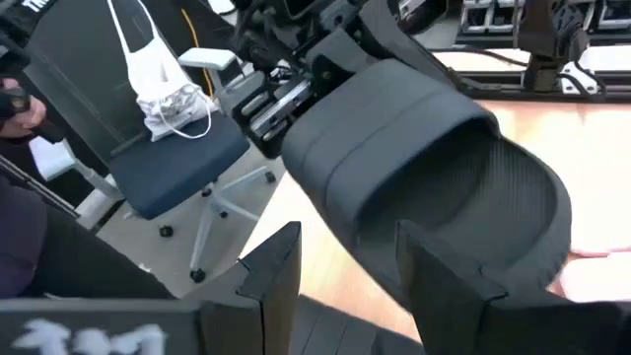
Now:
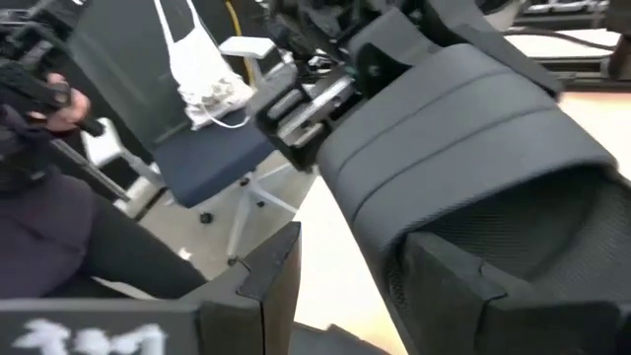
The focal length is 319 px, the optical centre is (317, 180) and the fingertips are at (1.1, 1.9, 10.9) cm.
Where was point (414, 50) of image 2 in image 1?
[356, 61]
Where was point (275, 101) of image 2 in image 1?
[248, 100]
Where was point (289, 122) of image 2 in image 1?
[259, 118]
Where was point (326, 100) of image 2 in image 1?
[289, 99]
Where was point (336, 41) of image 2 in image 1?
[296, 53]
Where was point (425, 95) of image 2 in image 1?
[363, 92]
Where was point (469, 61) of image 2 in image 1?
[398, 70]
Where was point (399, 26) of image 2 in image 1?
[344, 42]
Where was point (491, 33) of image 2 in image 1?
[409, 49]
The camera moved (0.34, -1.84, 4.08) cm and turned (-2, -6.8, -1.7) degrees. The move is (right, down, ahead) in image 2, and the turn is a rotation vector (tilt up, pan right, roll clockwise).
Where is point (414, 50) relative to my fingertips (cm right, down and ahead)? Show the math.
Same point in image 1: (356, 61)
Lens distortion: small, but the parallax is too slight for a reliable depth
Estimated depth: about 13.9 cm
Right of the camera = (x - centre x) * depth / focal length = (414 - 317) * 13.9 / 319 = 4.2 cm
Down from the camera = (y - centre y) * depth / focal length = (50 - 180) * 13.9 / 319 = -5.7 cm
From the fingertips = (right, down, depth) - fingertips = (4.2, -5.7, 13.9) - (1.1, 1.9, 10.9) = (3.1, -7.6, 3.0) cm
Between the fingers? no
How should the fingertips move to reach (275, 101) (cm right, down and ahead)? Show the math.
Same point in image 1: (248, 100)
Lens distortion: small
Corrected for the turn = (248, 100) rotated by (2, 6.8, 1.7) degrees = (289, 88)
Parallax in x = 289 - 275 = 14 px
Pixels from centre = 289 - 317 = -28 px
Depth = (focal length * move right - pixels from centre * move ahead) / parallax = (319 * 0.34 - (-28) * 4.08) / 14 = (108.46 - (-114.24)) / 14 = 222.7 / 14 = 15.9 cm
Right of the camera = (x - centre x) * depth / focal length = (275 - 317) * 15.9 / 319 = -2.1 cm
Down from the camera = (y - centre y) * depth / focal length = (101 - 180) * 15.9 / 319 = -3.9 cm
From the fingertips = (right, down, depth) - fingertips = (-2.1, -3.9, 15.9) - (1.1, 1.9, 10.9) = (-3.2, -5.8, 5.0) cm
Between the fingers? no
